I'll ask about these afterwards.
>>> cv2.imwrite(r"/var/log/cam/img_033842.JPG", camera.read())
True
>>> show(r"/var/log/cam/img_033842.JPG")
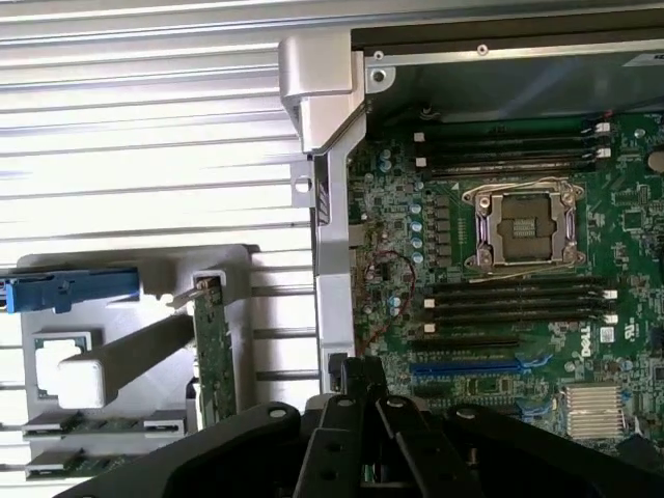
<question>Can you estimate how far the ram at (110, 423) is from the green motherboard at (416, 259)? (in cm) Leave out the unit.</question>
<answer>31.3</answer>
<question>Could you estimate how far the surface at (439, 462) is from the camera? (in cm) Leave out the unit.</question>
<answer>7.9</answer>
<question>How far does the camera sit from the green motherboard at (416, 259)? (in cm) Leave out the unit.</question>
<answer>33.9</answer>
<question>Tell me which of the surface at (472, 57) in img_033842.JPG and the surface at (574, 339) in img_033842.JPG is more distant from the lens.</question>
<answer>surface at (574, 339) in img_033842.JPG</answer>
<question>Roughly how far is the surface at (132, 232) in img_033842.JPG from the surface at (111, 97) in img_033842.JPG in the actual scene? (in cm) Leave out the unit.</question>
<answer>12.7</answer>
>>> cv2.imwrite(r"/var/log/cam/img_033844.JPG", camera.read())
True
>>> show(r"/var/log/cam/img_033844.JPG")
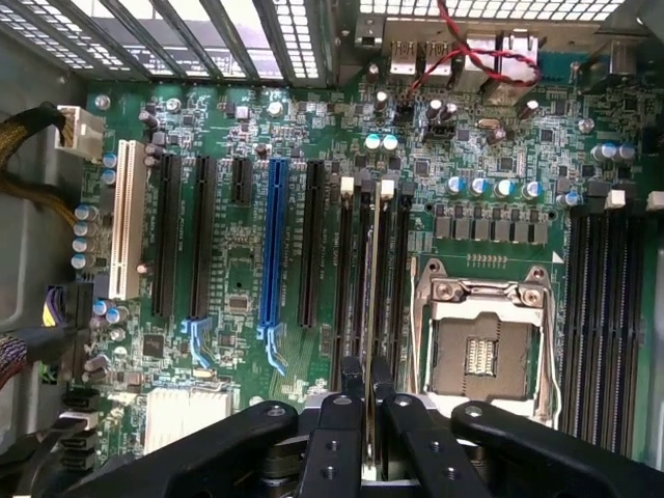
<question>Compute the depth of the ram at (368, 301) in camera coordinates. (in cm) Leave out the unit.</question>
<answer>21.6</answer>
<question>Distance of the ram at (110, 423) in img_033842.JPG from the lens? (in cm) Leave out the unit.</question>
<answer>37.0</answer>
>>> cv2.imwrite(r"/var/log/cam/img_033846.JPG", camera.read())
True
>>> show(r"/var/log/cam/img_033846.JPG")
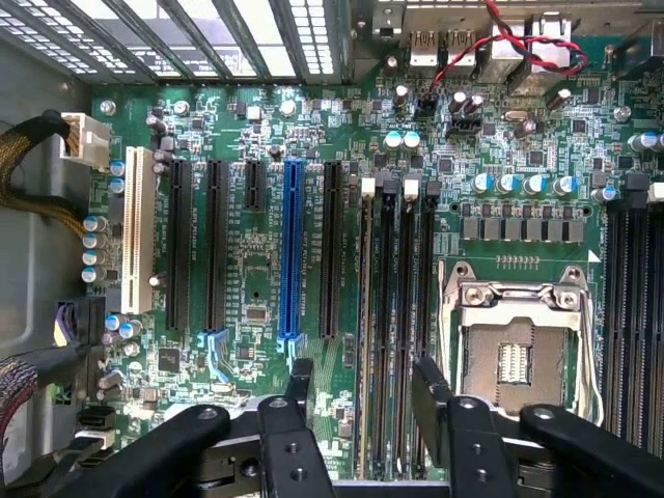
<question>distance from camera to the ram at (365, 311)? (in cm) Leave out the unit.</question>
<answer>21.0</answer>
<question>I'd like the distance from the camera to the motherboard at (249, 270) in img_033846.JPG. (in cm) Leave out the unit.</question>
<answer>21.7</answer>
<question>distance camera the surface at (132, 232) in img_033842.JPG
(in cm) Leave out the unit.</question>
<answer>37.8</answer>
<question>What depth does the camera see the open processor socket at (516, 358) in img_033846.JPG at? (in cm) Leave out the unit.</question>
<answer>20.5</answer>
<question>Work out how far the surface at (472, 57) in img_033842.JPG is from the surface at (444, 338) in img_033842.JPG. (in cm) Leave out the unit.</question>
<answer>22.7</answer>
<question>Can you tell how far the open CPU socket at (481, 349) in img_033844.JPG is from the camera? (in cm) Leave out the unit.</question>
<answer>21.8</answer>
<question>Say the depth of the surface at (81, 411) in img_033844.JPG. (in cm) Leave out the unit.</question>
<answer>22.7</answer>
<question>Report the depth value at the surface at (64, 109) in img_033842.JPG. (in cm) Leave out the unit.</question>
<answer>37.8</answer>
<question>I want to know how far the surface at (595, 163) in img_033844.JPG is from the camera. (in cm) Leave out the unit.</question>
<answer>21.9</answer>
